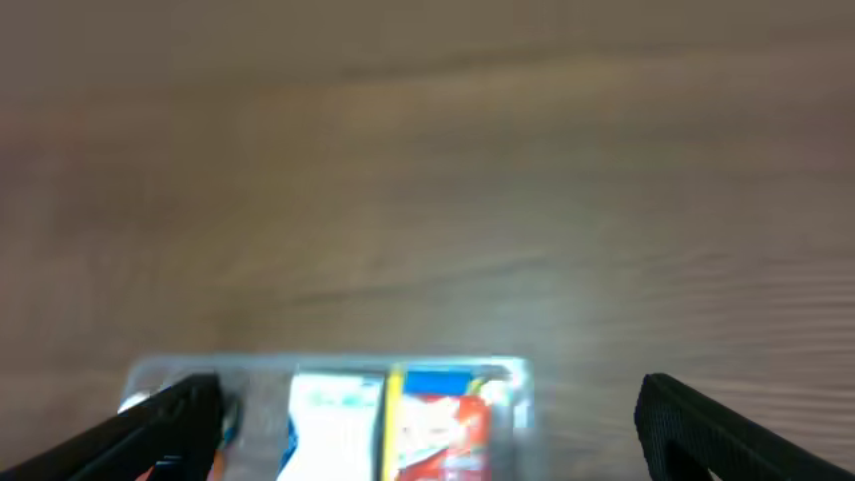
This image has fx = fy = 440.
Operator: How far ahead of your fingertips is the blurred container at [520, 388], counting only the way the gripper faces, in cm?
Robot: 22.7 centimetres.
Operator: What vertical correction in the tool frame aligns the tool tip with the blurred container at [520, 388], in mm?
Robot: 212 millimetres down.
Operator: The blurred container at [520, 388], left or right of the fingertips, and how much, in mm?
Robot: 85 millimetres to the right.
